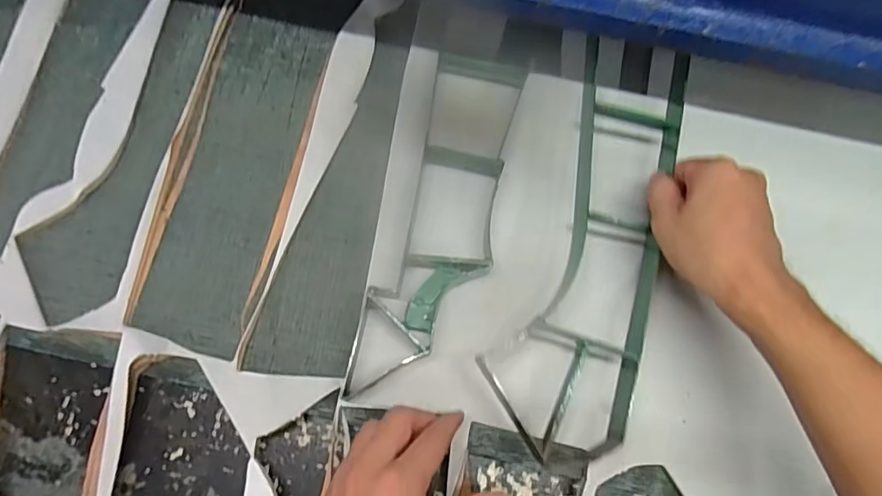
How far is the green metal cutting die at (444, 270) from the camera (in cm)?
44.9
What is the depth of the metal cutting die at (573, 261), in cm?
43.5
